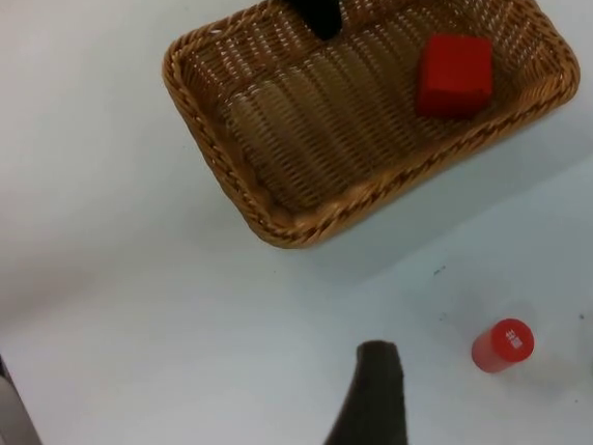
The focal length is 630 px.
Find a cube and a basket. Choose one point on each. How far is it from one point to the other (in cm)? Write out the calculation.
Cube: pixel (455, 74), depth: about 49.0 cm
Basket: pixel (208, 123), depth: about 47.2 cm
Difference in the image plane: about 19.2 cm
Depth difference = 49.0 - 47.2 = 1.8 cm
Distance = sqrt(difference in the image plane^2 + depth difference^2) = sqrt(19.2^2 + 1.8^2) = 19.3 cm
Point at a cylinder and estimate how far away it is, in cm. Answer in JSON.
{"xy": [503, 343], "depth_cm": 42.3}
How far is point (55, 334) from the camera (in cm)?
47.4
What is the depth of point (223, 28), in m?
0.50
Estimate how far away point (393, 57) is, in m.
0.56
